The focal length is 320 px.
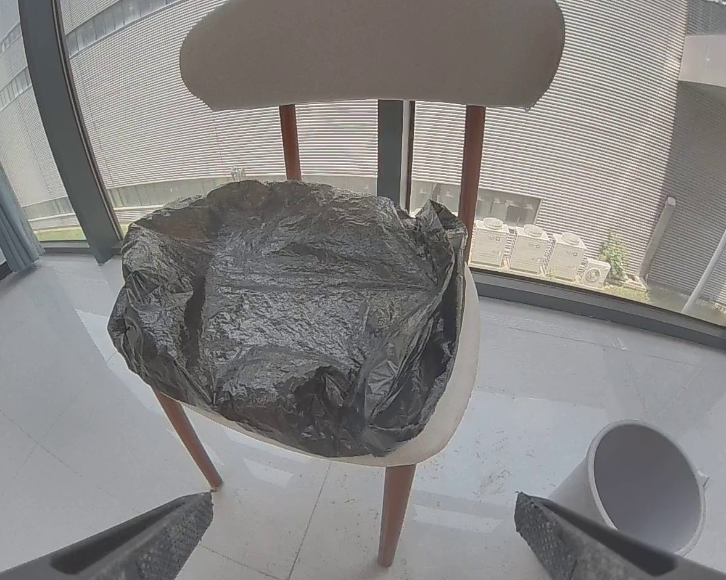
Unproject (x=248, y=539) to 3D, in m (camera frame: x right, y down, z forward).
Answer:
(-0.205, 0.438, 0.442)

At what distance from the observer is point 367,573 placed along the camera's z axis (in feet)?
1.337

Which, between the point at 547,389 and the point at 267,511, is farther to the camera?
the point at 547,389

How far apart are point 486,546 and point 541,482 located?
0.191 meters

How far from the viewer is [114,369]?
77.3cm

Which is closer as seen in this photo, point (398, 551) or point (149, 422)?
point (398, 551)

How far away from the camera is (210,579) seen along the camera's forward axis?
0.375 metres

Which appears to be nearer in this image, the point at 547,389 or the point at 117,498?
the point at 117,498

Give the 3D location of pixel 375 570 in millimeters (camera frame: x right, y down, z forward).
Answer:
(25, 466, 412)

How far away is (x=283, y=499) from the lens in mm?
513

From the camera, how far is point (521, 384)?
766mm

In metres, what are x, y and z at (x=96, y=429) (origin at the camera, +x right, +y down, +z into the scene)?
(-0.669, 0.322, 0.598)

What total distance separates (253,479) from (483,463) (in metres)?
0.478

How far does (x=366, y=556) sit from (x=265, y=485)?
239 millimetres

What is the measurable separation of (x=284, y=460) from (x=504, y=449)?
0.478 m

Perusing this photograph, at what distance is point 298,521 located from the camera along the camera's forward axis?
48.0 cm

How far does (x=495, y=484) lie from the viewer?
54.5 cm

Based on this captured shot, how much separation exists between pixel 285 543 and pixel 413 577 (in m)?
0.233

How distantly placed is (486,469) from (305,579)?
0.414 metres

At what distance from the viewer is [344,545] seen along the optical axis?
17.60 inches

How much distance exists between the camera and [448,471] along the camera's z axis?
572mm
